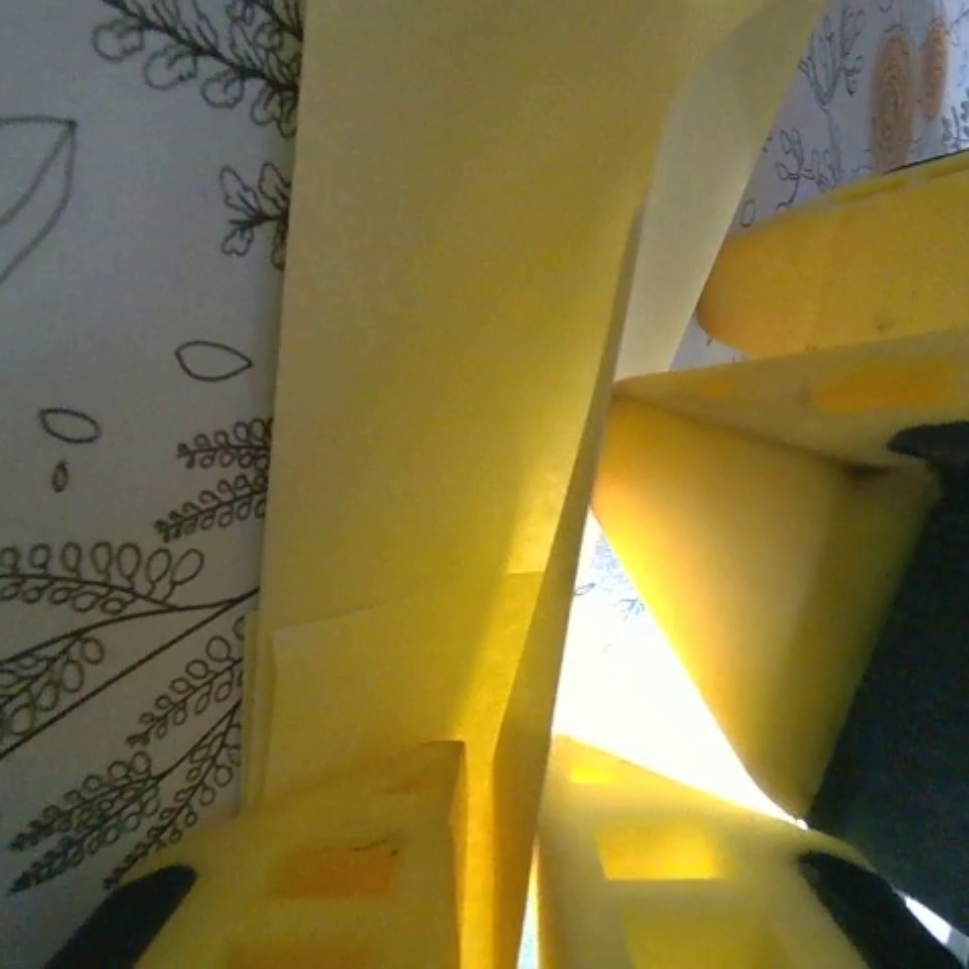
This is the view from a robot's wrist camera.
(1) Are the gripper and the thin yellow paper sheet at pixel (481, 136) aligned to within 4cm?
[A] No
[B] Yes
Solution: [A]
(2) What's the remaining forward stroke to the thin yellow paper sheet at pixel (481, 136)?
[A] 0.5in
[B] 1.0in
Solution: [B]
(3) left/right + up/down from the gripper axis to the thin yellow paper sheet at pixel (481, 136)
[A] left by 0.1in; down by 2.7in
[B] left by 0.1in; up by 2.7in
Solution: [B]
